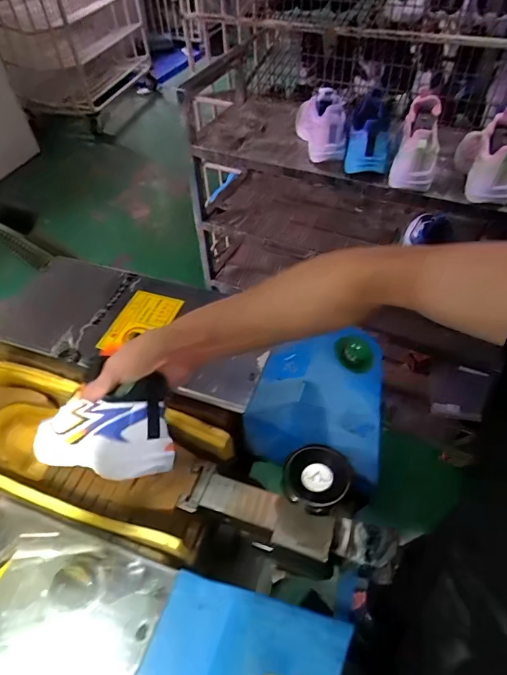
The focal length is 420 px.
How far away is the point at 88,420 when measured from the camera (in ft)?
1.51

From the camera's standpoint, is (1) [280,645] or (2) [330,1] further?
(2) [330,1]

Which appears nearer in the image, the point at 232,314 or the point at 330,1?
the point at 232,314

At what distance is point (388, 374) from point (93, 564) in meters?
1.06

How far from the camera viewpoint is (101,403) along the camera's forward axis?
458 millimetres

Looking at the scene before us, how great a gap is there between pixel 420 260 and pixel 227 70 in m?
1.13

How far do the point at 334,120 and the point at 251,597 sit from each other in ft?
2.75

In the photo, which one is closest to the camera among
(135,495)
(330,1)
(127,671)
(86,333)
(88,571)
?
(127,671)

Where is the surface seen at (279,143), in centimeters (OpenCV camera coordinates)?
(6.1, -46.2, 100.3)

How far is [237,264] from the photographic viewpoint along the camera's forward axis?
1.36 meters

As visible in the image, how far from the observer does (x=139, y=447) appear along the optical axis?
42.8 centimetres

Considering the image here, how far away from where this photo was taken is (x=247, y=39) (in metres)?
1.38

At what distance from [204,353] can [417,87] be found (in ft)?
4.30

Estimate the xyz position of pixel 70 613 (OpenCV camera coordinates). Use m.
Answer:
(-0.172, 0.260, 0.397)

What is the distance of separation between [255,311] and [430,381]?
1.02m

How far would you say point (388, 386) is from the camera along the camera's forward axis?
1287 mm

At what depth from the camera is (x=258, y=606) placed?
1.303 feet

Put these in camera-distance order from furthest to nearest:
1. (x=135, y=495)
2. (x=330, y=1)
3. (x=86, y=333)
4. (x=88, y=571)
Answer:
(x=330, y=1) → (x=86, y=333) → (x=135, y=495) → (x=88, y=571)

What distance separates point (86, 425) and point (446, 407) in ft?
3.38

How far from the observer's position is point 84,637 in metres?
0.38

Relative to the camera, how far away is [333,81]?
55.34 inches

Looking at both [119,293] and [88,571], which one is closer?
[88,571]

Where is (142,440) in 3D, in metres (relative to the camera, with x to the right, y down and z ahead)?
(-0.114, 0.105, 0.431)
